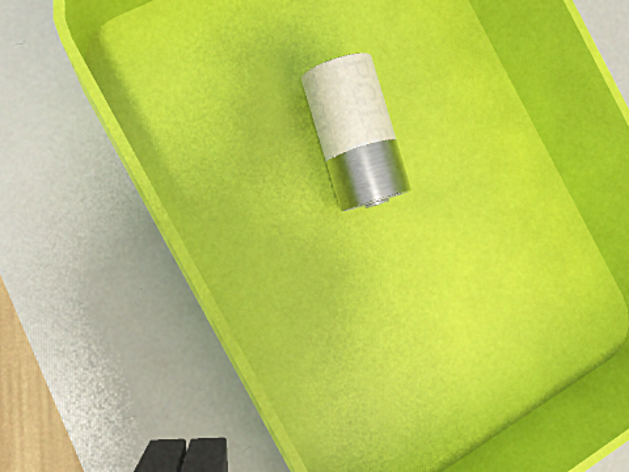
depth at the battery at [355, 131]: 21.4 cm
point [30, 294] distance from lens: 21.4 cm
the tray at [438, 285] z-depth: 24.4 cm
